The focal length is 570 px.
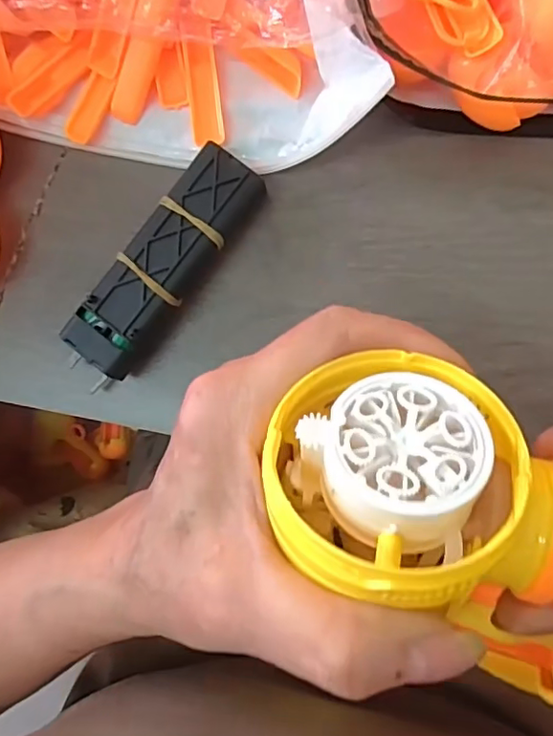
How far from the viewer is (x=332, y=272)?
0.858 ft

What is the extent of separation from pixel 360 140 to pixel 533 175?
7.8 centimetres

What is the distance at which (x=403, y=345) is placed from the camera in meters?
0.143

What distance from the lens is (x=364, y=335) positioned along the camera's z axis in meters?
0.143

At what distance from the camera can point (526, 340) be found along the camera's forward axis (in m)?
0.251

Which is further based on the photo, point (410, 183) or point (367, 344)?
point (410, 183)

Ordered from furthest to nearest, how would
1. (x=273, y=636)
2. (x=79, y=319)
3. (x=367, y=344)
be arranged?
(x=79, y=319) → (x=367, y=344) → (x=273, y=636)

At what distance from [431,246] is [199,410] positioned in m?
0.159

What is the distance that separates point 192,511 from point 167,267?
0.134 metres

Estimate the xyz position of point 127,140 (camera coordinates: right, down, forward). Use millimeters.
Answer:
(-71, -109, 271)

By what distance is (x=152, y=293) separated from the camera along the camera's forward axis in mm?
247

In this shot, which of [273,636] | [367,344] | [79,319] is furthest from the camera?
[79,319]

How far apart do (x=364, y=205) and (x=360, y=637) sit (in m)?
0.196

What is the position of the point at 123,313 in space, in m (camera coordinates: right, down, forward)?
(-0.066, -0.024, 0.247)

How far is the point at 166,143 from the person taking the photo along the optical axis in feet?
0.891

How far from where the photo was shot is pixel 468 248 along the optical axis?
0.834 feet

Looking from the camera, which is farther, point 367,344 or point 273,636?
point 367,344

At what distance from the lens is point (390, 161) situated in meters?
0.259

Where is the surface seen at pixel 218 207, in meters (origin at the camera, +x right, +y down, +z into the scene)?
(-0.025, -0.070, 0.247)

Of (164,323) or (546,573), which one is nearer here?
(546,573)

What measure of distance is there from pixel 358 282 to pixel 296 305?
30mm

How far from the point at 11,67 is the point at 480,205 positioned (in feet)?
0.749

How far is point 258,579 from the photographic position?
128 millimetres
